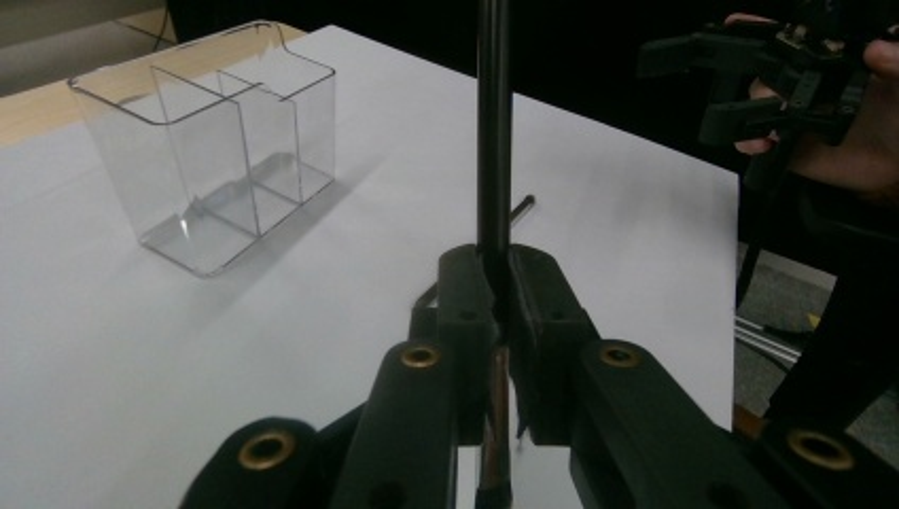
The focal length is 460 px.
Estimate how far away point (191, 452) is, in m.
0.200
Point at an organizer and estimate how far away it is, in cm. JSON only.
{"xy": [210, 111], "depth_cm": 21.5}
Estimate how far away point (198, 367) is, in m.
0.227
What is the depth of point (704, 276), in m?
0.344
